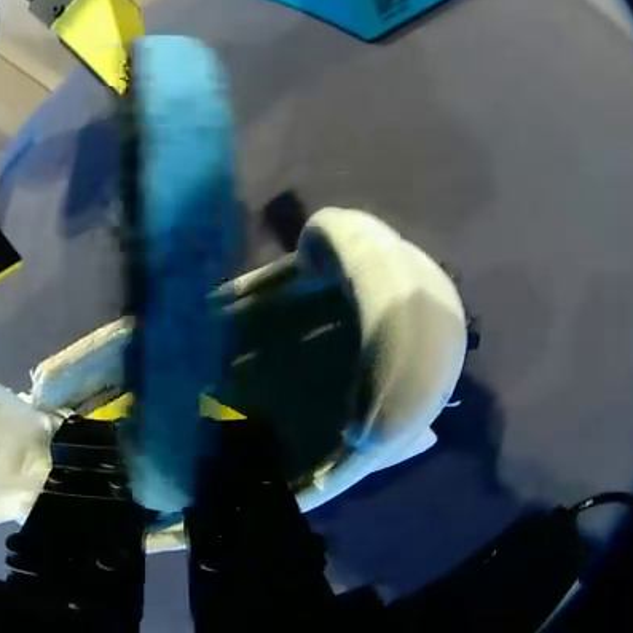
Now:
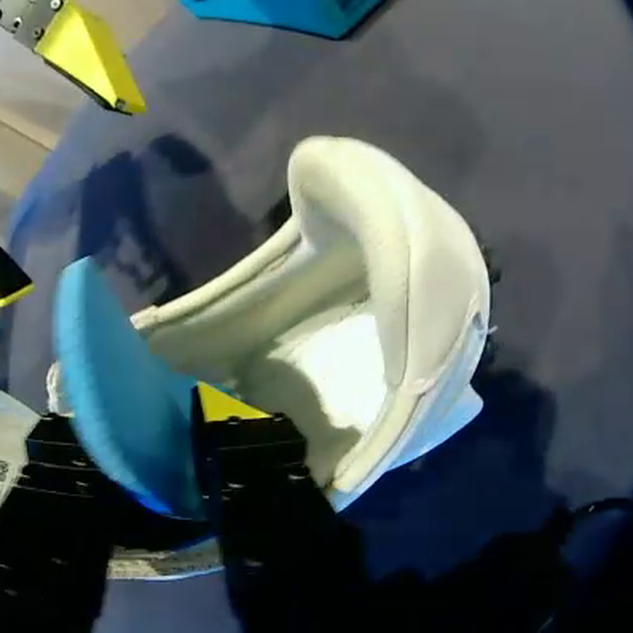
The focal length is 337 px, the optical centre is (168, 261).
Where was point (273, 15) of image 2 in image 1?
[304, 0]
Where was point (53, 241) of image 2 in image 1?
[41, 188]
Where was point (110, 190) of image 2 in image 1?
[107, 147]
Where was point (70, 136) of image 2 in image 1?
[72, 81]
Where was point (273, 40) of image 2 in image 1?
[300, 26]
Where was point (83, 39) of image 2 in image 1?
[106, 23]
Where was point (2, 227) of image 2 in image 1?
out of view
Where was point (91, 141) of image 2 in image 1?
[94, 91]
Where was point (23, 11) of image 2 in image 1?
out of view
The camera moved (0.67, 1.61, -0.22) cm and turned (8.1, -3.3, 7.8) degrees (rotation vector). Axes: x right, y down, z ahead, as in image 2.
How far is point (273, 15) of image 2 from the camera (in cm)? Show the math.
Match in image 1: (304, 0)
Lens distortion: too large to triangulate
Depth by eye ≈ 26.5 cm
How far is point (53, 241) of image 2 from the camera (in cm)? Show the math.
Match in image 1: (41, 188)
Lens distortion: too large to triangulate
Depth by eye ≈ 49.7 cm
